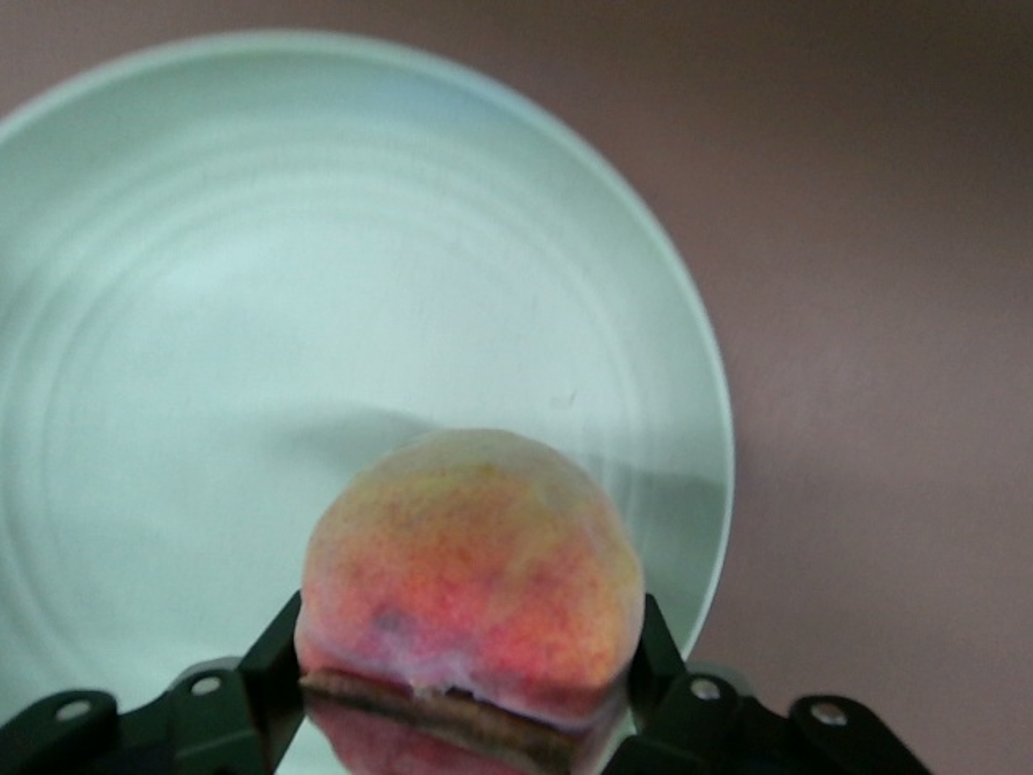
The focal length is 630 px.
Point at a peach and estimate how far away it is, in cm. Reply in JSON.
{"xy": [475, 590], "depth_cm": 10.7}
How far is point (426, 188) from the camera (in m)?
0.189
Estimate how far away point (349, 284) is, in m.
0.189
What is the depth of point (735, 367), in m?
0.207
